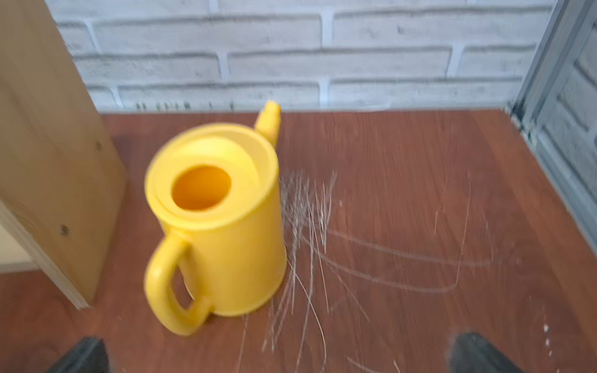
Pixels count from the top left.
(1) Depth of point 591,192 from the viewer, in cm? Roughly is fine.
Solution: Point 591,192 sits about 43cm away.
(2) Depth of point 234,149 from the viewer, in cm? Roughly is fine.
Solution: Point 234,149 sits about 27cm away.
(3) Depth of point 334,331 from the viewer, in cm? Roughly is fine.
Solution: Point 334,331 sits about 31cm away.
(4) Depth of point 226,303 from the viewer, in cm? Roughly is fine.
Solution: Point 226,303 sits about 30cm away.
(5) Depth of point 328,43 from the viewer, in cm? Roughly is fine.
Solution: Point 328,43 sits about 48cm away.
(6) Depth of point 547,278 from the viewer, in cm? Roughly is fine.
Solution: Point 547,278 sits about 33cm away.
